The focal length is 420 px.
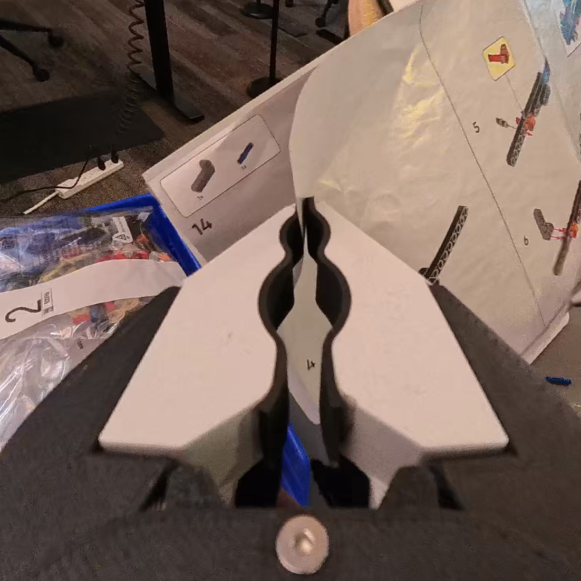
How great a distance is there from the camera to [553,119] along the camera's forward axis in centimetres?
22.8

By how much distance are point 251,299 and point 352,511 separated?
48 millimetres

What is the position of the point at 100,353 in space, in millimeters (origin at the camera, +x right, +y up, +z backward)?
(-35, -11, -81)

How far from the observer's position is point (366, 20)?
186 millimetres

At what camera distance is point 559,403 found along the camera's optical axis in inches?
2.76

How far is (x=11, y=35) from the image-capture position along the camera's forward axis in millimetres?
2230

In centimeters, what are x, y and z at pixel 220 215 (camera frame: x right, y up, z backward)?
(-2.8, 3.2, -17.4)

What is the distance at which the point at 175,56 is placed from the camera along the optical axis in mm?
2249

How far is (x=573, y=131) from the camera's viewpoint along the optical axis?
30.8 centimetres

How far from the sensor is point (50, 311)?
26.7 centimetres

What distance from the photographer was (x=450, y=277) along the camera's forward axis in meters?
0.19

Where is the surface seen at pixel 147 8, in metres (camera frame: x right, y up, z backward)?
(-0.585, 1.174, -1.665)

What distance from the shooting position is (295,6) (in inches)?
115.07

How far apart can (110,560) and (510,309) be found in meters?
0.22
